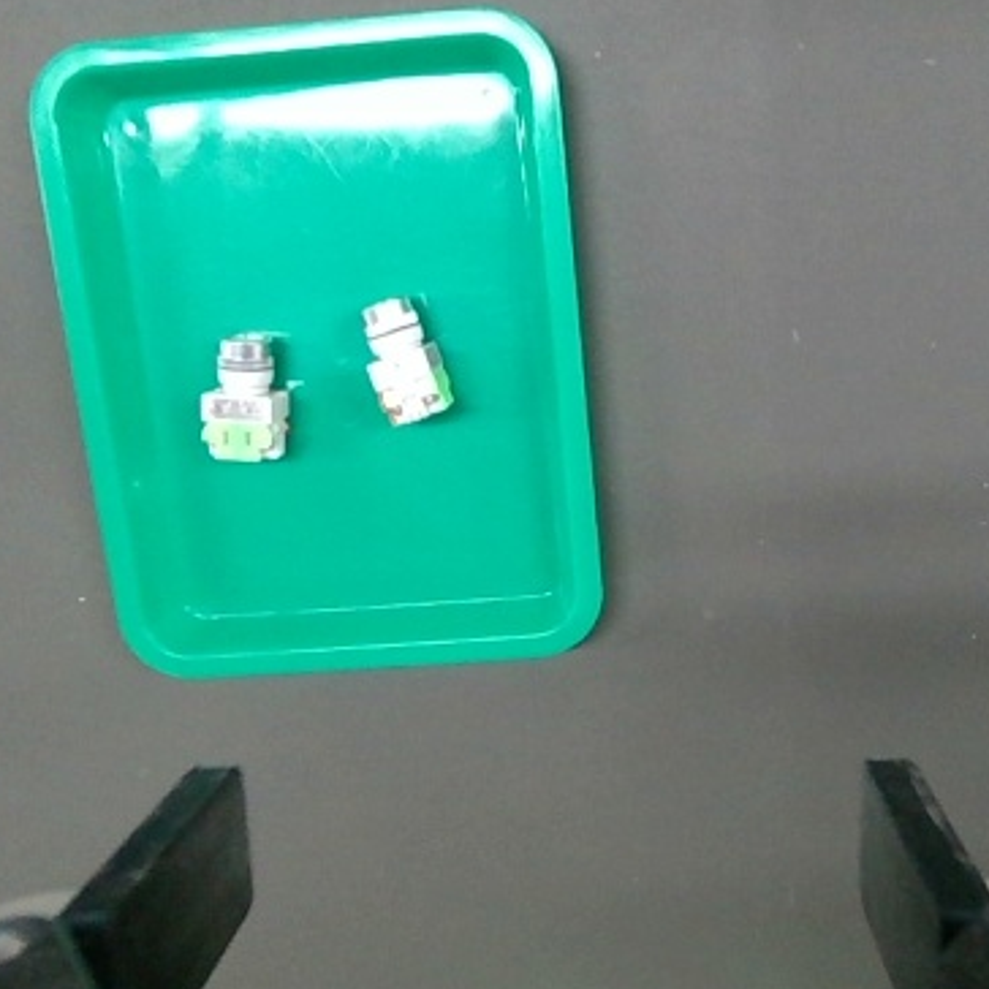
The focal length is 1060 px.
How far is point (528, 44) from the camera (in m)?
0.507
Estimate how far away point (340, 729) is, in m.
0.611
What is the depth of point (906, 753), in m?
0.605
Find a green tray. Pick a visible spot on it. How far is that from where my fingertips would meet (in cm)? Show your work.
Where the fingertips would meet: at (559, 833), depth: about 16.4 cm
Green tray: at (286, 177), depth: about 54.9 cm
Ahead = object depth - fingertip depth = 54.9 - 16.4 = 38.5 cm
Right of the fingertips: about -16.7 cm
Down from the fingertips: about -19.7 cm
Distance = sqrt(ahead^2 + right^2 + down^2) = sqrt(38.5^2 + (-16.7)^2 + (-19.7)^2) = 46.4 cm
